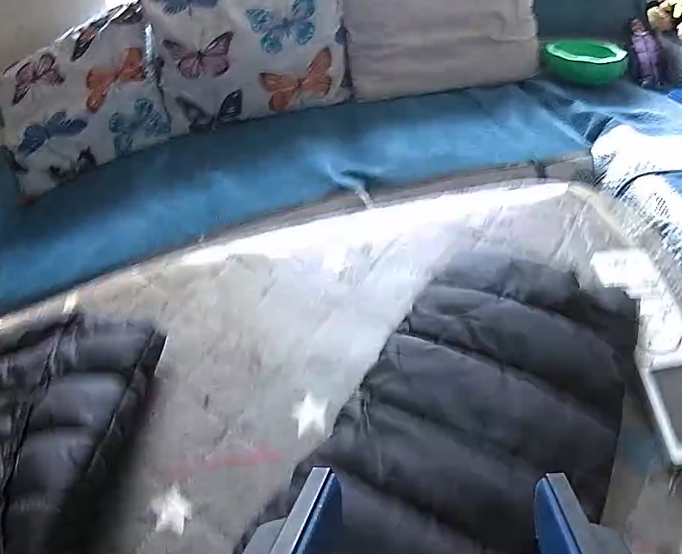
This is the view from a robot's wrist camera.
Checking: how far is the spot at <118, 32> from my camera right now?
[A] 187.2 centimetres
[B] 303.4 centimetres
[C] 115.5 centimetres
C
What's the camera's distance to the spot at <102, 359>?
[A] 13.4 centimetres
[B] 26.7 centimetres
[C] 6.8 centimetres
B
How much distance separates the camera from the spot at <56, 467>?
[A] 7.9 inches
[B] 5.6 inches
A
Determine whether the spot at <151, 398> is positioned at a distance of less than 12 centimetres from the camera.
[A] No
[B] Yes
A
